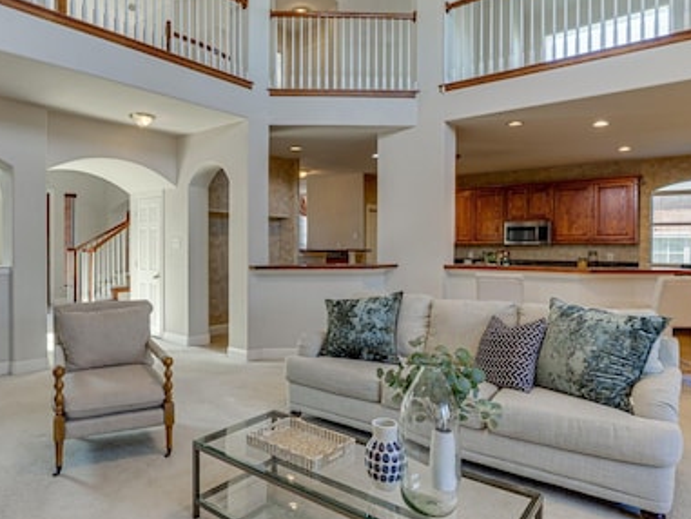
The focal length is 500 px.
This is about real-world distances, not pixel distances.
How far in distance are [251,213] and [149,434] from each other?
274 cm

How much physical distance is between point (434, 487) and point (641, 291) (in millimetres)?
3711

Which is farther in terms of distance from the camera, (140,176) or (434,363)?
(140,176)

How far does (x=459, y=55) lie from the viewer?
5.75 meters

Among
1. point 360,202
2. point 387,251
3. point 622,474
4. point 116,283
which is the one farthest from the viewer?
point 360,202

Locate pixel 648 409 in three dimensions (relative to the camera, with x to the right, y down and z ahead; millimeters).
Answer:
(1401, 704, 2598)

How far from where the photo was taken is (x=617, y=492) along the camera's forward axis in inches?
99.6

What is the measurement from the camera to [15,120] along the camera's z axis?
4410 millimetres

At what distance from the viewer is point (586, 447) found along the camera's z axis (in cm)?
255

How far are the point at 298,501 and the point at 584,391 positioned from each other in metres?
1.61

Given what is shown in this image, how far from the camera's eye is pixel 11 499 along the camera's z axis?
7.50ft

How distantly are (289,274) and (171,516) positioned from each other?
3352 millimetres

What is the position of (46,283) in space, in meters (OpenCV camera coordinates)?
(-3.06, 0.25, 4.74)

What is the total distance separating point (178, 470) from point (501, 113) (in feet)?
14.6

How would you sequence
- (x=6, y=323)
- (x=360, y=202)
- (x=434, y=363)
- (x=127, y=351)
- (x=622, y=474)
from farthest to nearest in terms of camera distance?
(x=360, y=202) → (x=6, y=323) → (x=127, y=351) → (x=622, y=474) → (x=434, y=363)

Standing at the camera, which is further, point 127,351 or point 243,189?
point 243,189

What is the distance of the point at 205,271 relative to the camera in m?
6.21

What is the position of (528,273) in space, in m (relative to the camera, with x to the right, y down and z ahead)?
(1.71, 0.13, 5.09)

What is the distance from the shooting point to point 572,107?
5.08 m

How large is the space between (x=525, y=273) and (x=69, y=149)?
481cm

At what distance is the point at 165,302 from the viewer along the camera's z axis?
6.32 meters

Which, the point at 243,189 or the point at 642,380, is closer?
the point at 642,380

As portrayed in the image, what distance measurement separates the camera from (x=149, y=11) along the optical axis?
664cm
